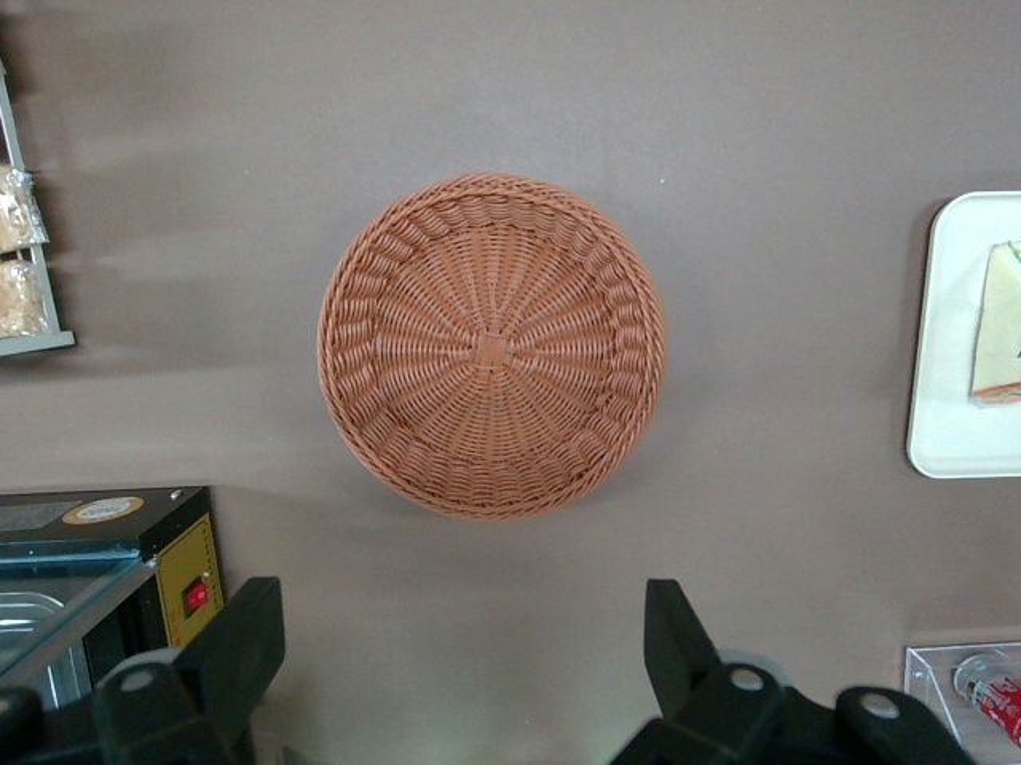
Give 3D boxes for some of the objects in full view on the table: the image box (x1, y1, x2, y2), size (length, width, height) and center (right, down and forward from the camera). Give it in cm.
- round wicker basket: [317, 174, 665, 520], [28.4, 28.1, 5.6], [-1.6, -2.8, 54.7] cm

